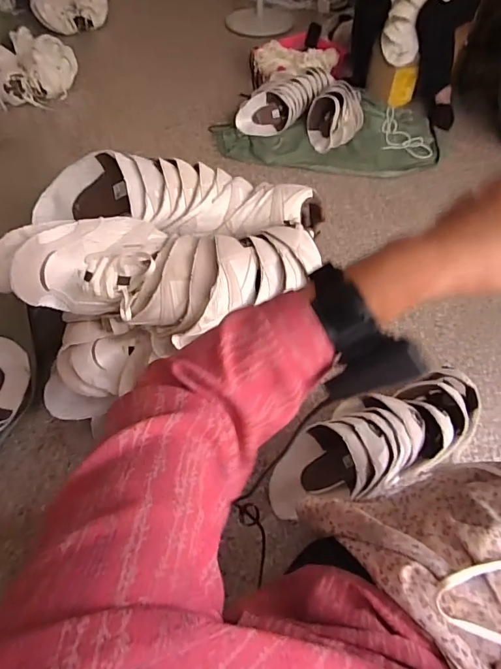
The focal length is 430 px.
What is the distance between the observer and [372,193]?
154.5 centimetres

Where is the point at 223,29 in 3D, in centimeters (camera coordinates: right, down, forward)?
(-15.0, -168.9, 238.1)

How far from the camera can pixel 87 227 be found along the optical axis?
61.2 cm

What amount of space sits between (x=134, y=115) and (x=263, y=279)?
1.490 m

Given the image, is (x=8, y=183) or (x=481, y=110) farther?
(x=481, y=110)

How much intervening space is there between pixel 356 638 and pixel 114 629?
32.6 centimetres

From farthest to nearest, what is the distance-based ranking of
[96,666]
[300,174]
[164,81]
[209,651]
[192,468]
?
[164,81]
[300,174]
[192,468]
[209,651]
[96,666]

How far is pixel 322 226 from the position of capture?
1.399m

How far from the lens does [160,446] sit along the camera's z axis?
0.816 ft

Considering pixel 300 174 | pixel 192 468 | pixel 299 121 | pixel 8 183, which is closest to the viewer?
pixel 192 468

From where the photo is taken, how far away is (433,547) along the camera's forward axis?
45.7 cm

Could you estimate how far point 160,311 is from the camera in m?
0.627

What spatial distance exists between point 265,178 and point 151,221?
970mm

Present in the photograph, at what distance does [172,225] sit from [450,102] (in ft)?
5.583

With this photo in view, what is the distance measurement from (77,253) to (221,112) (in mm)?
1456

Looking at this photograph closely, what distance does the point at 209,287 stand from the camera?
0.609m

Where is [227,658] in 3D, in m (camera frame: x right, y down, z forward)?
(-0.009, 0.135, 0.179)

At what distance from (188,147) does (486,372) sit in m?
1.305

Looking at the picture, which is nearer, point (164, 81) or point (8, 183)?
point (8, 183)

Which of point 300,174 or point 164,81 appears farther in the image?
point 164,81

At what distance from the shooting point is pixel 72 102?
188.0 centimetres

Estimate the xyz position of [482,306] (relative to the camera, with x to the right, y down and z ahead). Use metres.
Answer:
(0.640, -0.076, 1.186)

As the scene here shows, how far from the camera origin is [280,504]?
88.1cm
